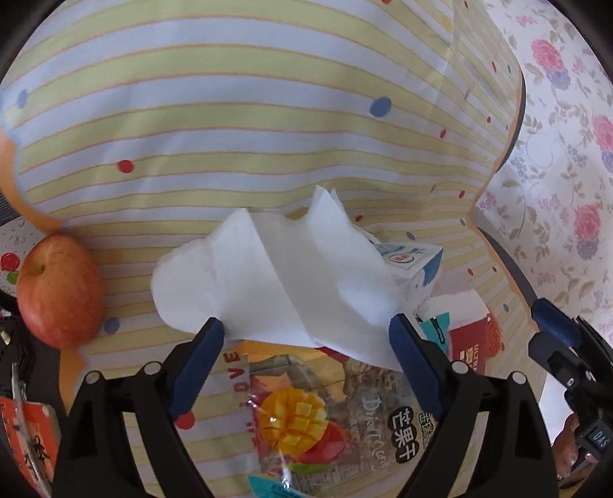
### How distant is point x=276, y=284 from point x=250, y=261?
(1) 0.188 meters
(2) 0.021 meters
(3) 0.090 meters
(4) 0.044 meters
2

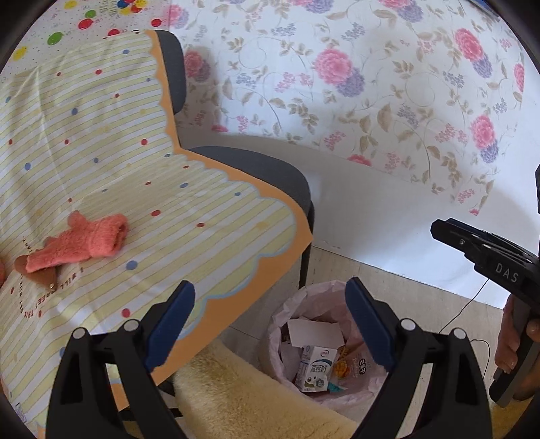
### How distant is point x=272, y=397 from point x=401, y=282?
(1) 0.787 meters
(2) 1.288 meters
1

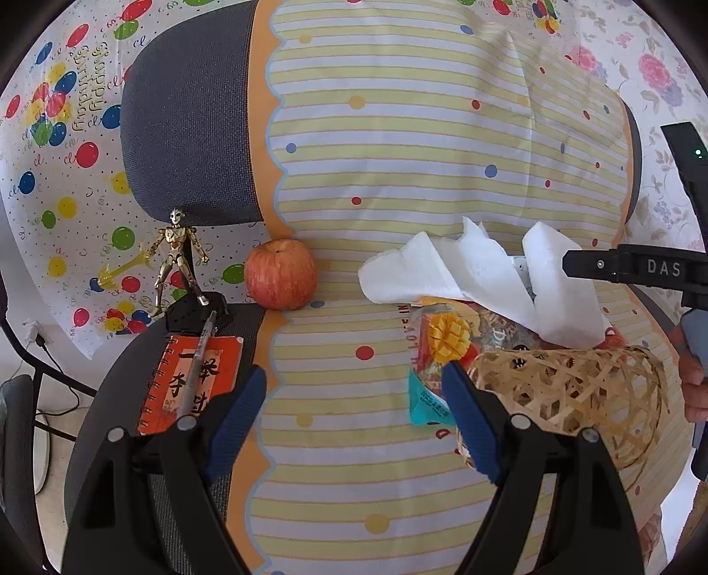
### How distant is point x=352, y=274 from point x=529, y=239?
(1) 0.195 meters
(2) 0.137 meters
1

